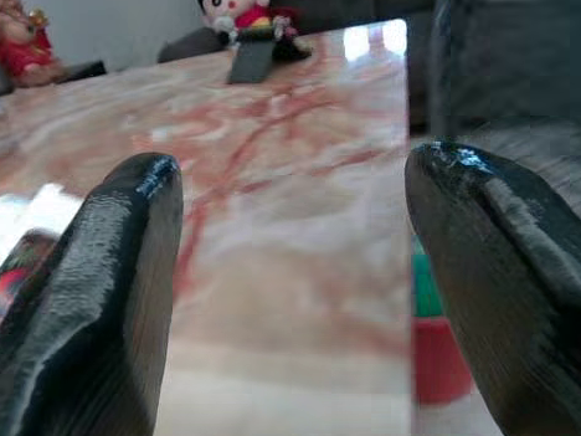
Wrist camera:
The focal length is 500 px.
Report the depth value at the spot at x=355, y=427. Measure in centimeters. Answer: Around 19.8 centimeters
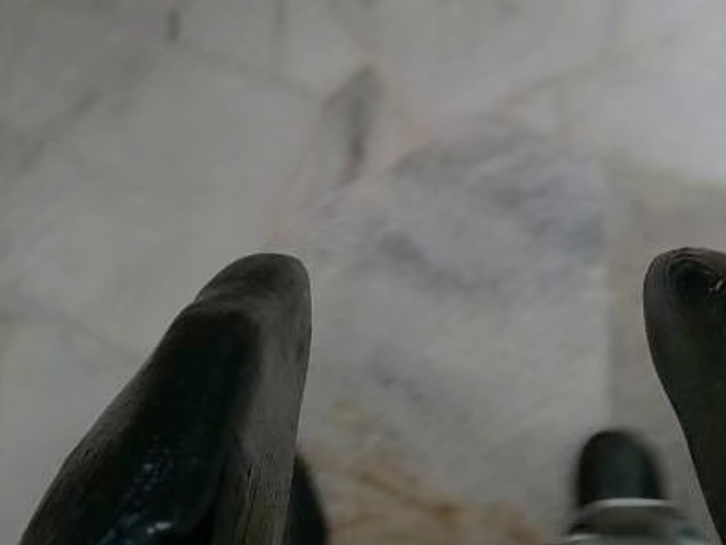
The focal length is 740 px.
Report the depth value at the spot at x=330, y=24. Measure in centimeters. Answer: Around 78.4 centimeters
